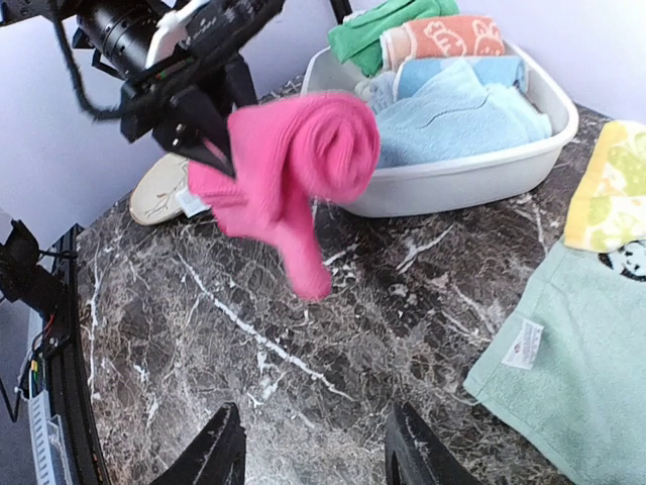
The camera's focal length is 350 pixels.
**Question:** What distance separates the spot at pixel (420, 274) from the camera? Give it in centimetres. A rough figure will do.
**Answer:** About 28 centimetres

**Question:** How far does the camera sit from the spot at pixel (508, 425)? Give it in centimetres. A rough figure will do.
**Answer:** About 19 centimetres

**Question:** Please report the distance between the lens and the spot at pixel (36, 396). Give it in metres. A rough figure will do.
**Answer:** About 0.33 metres

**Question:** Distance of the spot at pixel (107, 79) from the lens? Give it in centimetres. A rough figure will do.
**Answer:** About 49 centimetres

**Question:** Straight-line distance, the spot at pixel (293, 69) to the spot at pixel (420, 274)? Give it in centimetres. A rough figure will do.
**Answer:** About 58 centimetres

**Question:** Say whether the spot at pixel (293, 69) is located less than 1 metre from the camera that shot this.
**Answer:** Yep

